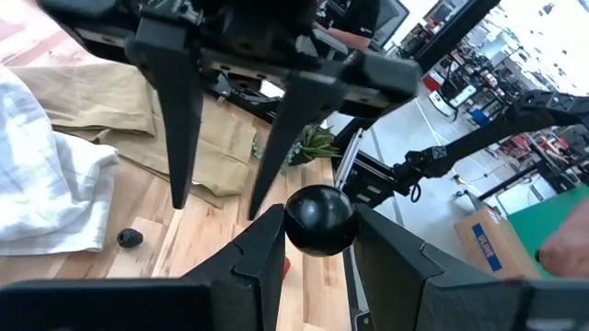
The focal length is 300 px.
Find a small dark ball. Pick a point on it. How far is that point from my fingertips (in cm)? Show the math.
Where the fingertips would meet: pixel (324, 220), depth ≈ 11.0 cm
Small dark ball: pixel (318, 221), depth ≈ 9.5 cm
Ahead = object depth - fingertip depth = 9.5 - 11.0 = -1.5 cm
Right of the fingertips ≈ -0.3 cm
Down from the fingertips ≈ -0.2 cm
Distance = √(ahead² + right² + down²) = √((-1.5)² + (-0.3)² + (-0.2)²) = 1.5 cm
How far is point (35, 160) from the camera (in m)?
0.327
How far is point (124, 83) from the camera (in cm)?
51.3
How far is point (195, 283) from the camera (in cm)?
3.5
